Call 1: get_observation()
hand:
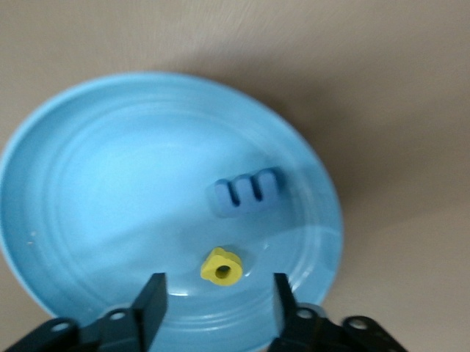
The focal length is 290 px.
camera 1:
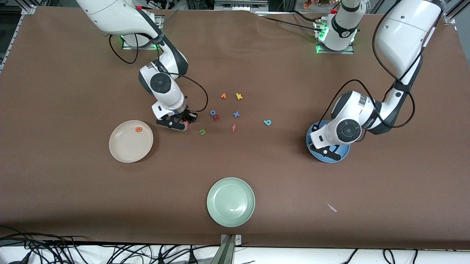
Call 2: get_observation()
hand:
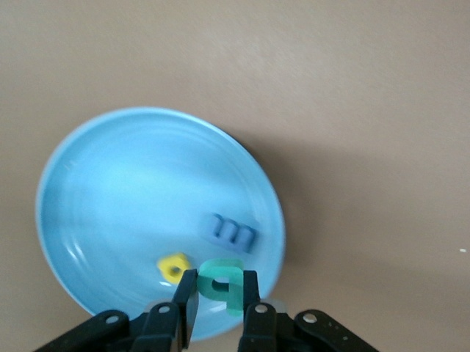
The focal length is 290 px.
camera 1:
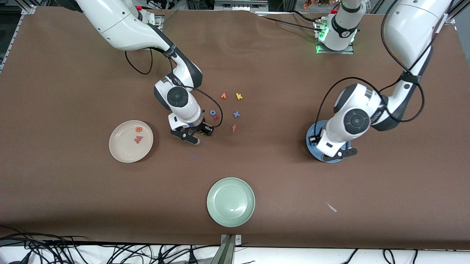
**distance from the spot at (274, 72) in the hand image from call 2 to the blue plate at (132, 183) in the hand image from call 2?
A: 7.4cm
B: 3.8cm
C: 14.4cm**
C

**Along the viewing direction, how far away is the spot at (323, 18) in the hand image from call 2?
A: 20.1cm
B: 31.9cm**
A

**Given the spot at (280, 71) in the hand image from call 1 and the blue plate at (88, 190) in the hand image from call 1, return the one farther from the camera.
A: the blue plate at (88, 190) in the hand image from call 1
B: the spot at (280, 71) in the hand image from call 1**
A

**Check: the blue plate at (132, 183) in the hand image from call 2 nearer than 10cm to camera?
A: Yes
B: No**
B

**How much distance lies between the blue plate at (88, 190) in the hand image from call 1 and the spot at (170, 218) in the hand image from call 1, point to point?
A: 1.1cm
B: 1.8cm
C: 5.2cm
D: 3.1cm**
C

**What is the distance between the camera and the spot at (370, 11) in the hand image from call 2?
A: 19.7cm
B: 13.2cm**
A

